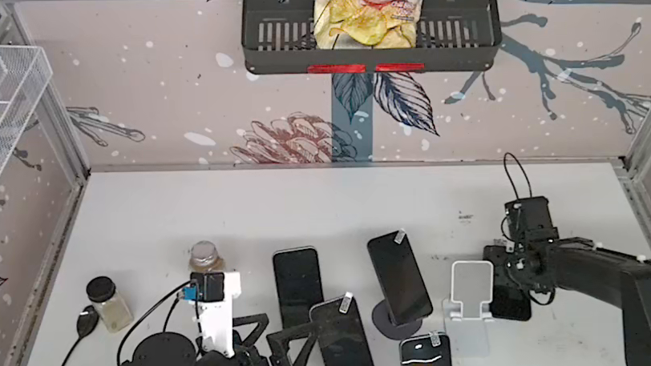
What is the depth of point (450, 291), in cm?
93.6
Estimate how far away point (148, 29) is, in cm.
103.3
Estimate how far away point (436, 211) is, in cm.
117.4
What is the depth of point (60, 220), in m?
1.210
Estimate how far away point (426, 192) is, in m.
1.247
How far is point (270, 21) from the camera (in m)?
0.960
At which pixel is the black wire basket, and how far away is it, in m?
(459, 29), 0.959 m
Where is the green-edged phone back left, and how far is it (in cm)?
(299, 283), 89.7 cm
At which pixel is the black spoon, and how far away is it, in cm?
(86, 320), 99.0 cm
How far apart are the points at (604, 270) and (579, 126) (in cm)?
64.7
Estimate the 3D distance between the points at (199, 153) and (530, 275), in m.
0.757
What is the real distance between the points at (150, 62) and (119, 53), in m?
0.056
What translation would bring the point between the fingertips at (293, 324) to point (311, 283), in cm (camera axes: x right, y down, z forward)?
1.6, -2.6, 19.5
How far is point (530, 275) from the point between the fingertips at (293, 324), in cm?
33.2
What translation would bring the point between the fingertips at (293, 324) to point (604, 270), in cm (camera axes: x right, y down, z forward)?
35.2, -7.1, -5.0
